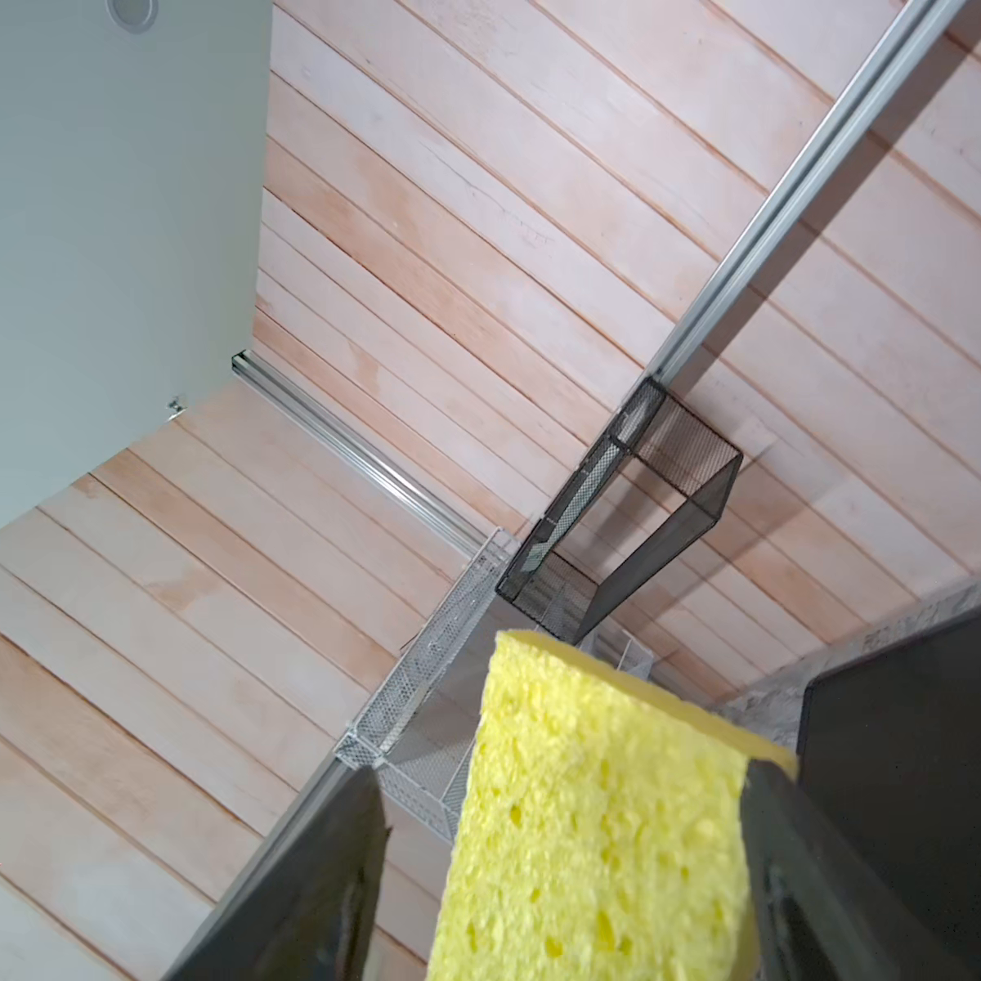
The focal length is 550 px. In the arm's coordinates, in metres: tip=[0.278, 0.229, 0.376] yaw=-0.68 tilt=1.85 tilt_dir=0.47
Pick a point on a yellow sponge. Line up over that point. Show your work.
Yellow sponge: at (598, 808)
Spot straight below the gripper: (696, 894)
Offset right in the picture ≈ -0.007 m
Offset up in the picture ≈ 0.021 m
Picture right, in the arm's axes = (cos(yaw), sin(yaw)) = (cos(-0.68), sin(-0.68)) = (0.778, -0.629)
Picture up, in the arm's axes = (-sin(yaw), cos(yaw)) = (0.629, 0.778)
Move = offset right × picture right + offset up × picture up = -0.007 × (0.778, -0.629) + 0.021 × (0.629, 0.778) = (0.008, 0.021) m
Target = tip + move = (0.278, 0.229) + (0.008, 0.021) = (0.286, 0.250) m
Length of the move = √(0.008² + 0.021²) = 0.022 m
Already lined up (within 0.02 m)? 0.022 ≥ 0.02, so no
